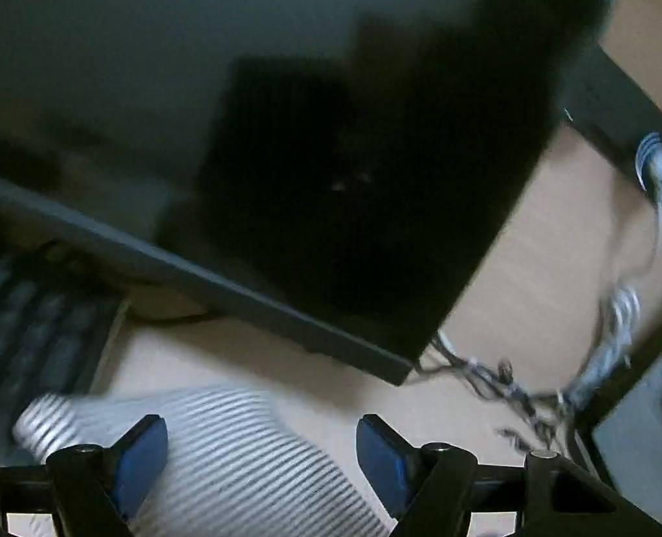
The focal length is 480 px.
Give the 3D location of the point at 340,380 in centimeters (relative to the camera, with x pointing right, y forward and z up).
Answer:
(0.9, 39.8, -9.4)

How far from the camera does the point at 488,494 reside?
0.292 feet

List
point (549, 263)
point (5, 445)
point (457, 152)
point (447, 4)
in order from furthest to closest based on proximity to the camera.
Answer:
point (549, 263) > point (457, 152) > point (447, 4) > point (5, 445)

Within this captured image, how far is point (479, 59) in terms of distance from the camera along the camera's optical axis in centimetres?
21.3

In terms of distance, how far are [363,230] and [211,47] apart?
11.5 cm

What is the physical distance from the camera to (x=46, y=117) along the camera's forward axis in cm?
20.0

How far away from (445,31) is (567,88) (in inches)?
2.93

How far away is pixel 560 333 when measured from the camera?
0.544 meters

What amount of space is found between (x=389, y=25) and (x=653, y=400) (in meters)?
0.498

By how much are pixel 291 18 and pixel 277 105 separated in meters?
0.042

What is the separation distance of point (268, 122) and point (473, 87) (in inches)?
3.98

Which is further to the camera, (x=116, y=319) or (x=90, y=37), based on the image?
(x=116, y=319)

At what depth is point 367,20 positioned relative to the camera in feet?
0.663

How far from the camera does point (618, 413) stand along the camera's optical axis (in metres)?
0.492

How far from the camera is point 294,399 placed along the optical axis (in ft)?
1.149

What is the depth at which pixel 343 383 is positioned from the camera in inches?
15.70

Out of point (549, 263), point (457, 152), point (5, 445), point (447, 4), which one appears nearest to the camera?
point (5, 445)

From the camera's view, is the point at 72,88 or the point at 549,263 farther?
the point at 549,263

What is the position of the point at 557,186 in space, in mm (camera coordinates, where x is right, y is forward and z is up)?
(237, 460, 87)

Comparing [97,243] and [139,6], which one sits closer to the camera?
[139,6]

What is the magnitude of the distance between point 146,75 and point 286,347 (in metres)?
0.257

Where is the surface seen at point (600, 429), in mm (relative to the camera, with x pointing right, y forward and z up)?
(339, 505, -187)

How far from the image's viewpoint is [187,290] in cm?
24.5
